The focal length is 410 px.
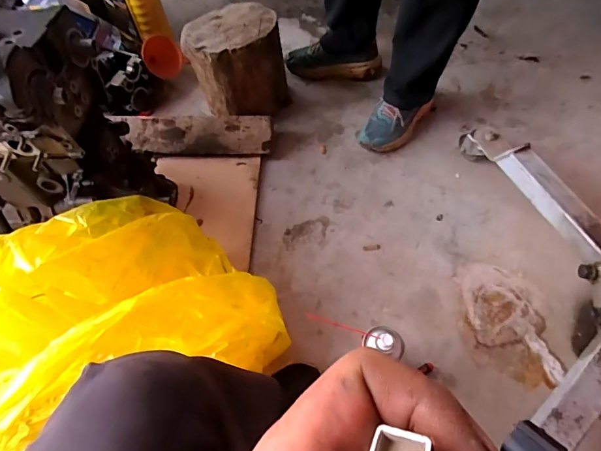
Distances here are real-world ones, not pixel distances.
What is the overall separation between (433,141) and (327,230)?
0.370 meters

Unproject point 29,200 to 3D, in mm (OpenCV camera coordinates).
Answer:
(-520, -48, 797)

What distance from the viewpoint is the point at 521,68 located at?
3.812ft

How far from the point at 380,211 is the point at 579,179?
0.488 metres

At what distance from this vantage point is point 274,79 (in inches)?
41.07

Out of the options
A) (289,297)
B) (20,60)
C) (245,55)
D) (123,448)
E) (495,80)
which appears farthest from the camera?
(495,80)

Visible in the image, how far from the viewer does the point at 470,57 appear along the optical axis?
119.1cm

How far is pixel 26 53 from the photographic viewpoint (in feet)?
1.831

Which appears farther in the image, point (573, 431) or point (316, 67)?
point (316, 67)

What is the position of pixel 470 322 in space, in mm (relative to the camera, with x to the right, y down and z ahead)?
(326, 185, 782)

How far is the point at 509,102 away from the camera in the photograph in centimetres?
109.0

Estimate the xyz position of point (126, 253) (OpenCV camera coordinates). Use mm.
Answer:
(-287, 46, 684)

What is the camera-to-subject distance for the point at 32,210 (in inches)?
32.62

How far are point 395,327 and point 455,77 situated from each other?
2.524ft

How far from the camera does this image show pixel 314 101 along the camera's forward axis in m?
1.126

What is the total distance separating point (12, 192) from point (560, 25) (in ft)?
5.091

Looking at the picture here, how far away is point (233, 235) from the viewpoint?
35.57 inches

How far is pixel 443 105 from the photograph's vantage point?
1.107 metres

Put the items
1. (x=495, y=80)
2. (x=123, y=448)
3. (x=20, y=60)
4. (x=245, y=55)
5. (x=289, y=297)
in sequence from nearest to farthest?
(x=123, y=448), (x=20, y=60), (x=289, y=297), (x=245, y=55), (x=495, y=80)

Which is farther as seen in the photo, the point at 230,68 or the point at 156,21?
the point at 156,21

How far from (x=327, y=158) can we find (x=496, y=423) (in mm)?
647

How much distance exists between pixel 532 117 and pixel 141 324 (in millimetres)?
1008

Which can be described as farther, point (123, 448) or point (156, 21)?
point (156, 21)
